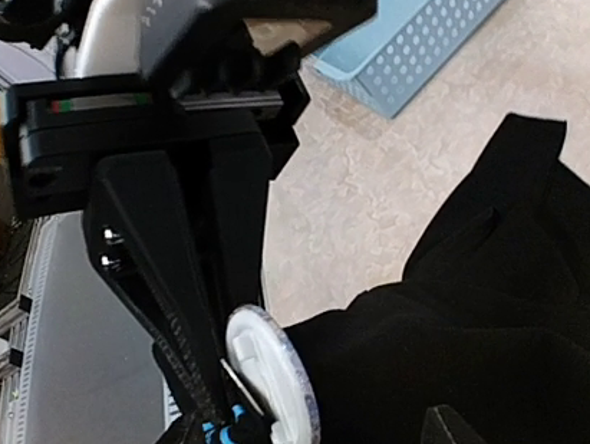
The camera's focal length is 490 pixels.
Assess if point 467,55 is at a larger distance from the camera than point 551,210. Format: JSON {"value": true}
Of point 273,229 and point 455,423, which is a longer way from the camera? Format: JSON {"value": "point 273,229"}
How far does point 424,140 lie from the point of view of this shot in millimetres? Format: JSON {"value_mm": 462}
Tell me how far into the scene point 457,180 sits, measured from the camera. Measure in millimetres. Format: JSON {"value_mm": 417}
Distance of point 333,276 from the lens in millimetres? Format: JSON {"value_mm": 448}
How far is point 424,140 located from point 455,423 in millimetres? Format: JSON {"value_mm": 407}
What distance separates point 467,55 from point 333,276 in millimetres? Format: JSON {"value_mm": 273}
